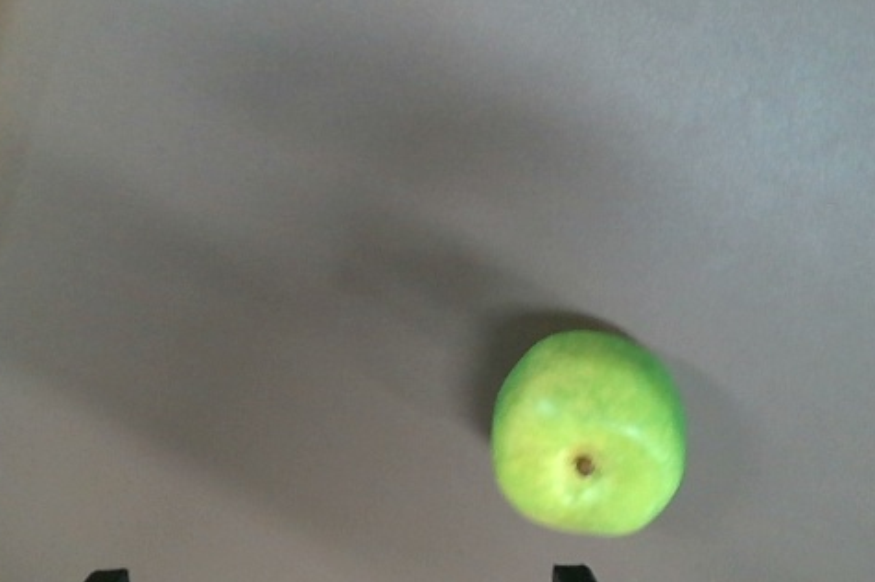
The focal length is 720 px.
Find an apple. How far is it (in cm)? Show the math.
Location: (588, 419)
Edge pixels: (588, 330), (588, 533)
Apparent size = 533 - 330 = 203 px
Physical size: about 8.0 cm
Distance = focal length * physical size / apparent size = 720 * 8.0 / 203 = 28.4 cm
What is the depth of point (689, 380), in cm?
31.0
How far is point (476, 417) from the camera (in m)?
0.343
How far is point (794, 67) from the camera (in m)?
0.267
